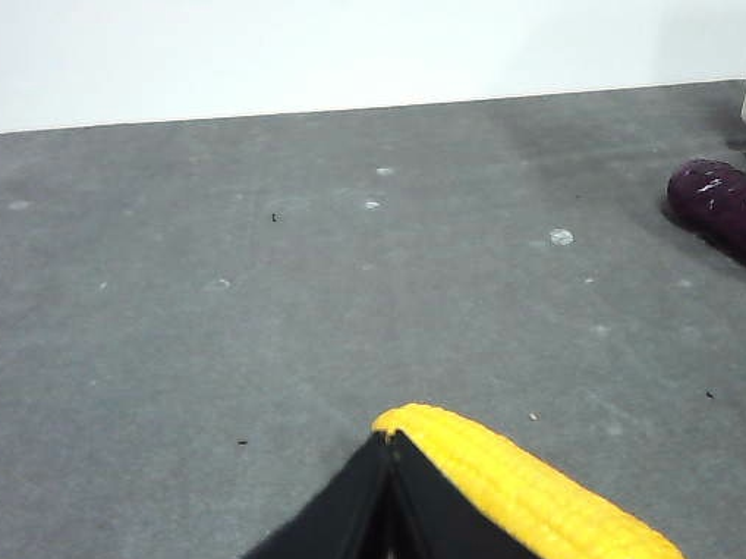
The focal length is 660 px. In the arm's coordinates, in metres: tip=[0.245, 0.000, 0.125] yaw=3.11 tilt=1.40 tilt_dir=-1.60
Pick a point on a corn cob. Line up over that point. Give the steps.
Corn cob: at (538, 498)
Where the gripper would land: below the image
Gap right in the image: about 0.045 m
Gap up in the image: about 0.064 m
Image right, in the arm's axes = (cos(yaw), sin(yaw)) = (cos(3.11), sin(3.11)) = (-1.000, 0.032)
Image up, in the arm's axes = (-sin(yaw), cos(yaw)) = (-0.032, -1.000)
Move = gap right * image right + gap up * image up = 0.045 * (-1.000, 0.032) + 0.064 * (-0.032, -1.000) = (-0.047, -0.063) m
Goal = tip + move = (0.245, 0.000) + (-0.047, -0.063) = (0.198, -0.063) m
Length of the move = sqrt((-0.047)^2 + (-0.063)^2) = 0.079 m
Lined up already (within 0.02 m)? 0.079 >= 0.02, so no
